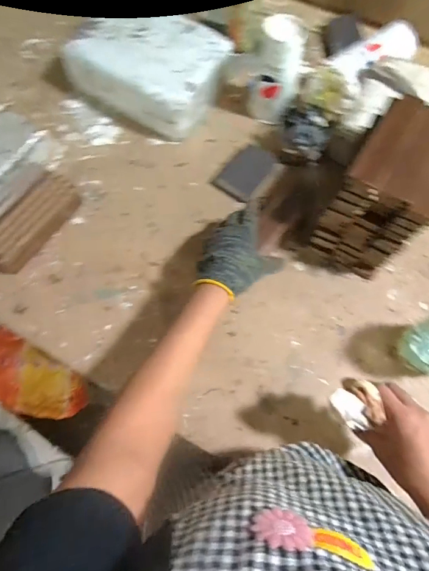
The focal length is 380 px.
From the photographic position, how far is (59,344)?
577 millimetres

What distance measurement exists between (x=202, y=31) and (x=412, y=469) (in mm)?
770

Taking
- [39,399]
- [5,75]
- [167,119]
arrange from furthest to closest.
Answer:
[39,399] > [5,75] > [167,119]

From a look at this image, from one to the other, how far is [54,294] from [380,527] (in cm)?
53.2

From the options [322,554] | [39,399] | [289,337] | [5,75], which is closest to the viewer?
[322,554]

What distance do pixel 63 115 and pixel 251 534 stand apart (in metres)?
0.77

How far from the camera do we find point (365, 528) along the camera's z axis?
28.2cm

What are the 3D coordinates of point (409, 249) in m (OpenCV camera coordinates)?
(0.346, -0.063, 0.673)

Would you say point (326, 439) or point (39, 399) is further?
point (39, 399)

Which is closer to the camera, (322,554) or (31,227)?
(322,554)

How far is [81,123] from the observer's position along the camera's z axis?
736mm

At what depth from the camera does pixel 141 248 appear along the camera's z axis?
64.9cm

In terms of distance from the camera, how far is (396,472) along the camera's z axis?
1.360 feet

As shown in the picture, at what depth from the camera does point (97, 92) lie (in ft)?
2.36

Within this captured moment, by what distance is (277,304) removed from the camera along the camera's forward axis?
615mm

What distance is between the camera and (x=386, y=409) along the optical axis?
426 mm

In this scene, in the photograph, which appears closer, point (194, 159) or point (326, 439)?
point (326, 439)

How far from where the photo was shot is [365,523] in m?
0.29

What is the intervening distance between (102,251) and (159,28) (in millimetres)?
427

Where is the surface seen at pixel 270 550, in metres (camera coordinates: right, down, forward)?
(0.034, 0.158, 0.226)

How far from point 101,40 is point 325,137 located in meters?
0.44

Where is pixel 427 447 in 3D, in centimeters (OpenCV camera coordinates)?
(22.5, 17.1, 40.1)

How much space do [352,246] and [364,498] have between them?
0.40 meters
